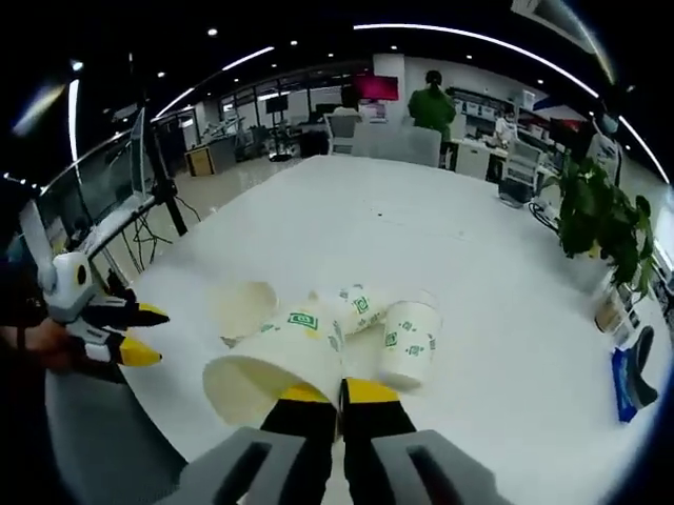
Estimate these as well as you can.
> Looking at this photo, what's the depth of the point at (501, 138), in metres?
Approx. 2.394m.
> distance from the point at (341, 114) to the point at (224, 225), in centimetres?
Approx. 186.7cm.
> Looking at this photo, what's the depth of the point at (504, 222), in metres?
Approx. 0.514m.
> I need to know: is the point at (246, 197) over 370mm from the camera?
Yes.
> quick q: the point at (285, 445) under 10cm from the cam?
Yes.
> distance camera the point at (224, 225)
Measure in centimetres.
Approx. 54.6cm.
